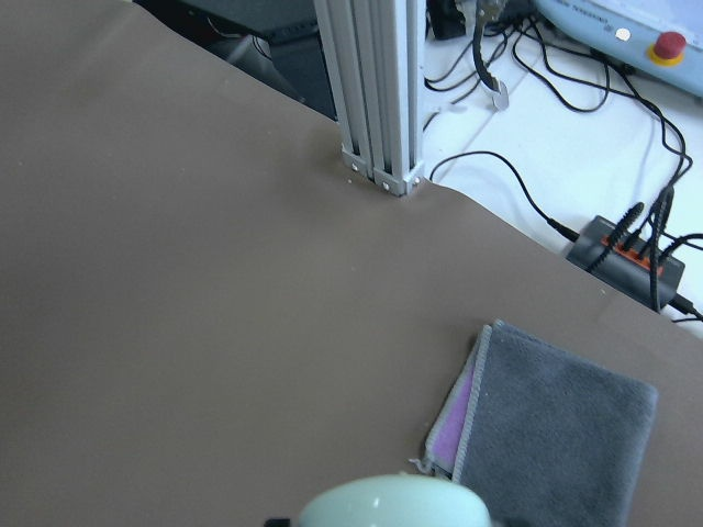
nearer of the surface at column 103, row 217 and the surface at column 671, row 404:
The surface at column 671, row 404.
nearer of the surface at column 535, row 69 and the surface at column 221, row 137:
The surface at column 221, row 137.
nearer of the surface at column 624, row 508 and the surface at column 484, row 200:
The surface at column 624, row 508.
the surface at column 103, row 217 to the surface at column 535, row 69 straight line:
50.6 cm.
